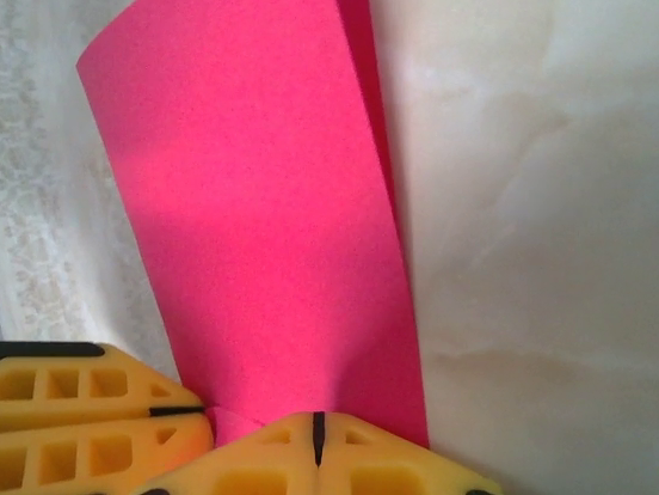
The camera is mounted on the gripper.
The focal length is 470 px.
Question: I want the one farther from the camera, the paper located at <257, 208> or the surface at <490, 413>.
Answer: the paper located at <257, 208>

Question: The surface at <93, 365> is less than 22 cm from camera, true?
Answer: yep

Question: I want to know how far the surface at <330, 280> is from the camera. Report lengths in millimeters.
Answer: 85 mm

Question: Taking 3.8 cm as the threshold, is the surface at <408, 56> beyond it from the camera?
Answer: yep

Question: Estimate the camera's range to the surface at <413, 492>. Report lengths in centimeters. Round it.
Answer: 7 cm

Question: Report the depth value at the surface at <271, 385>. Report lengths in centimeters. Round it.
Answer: 11 cm

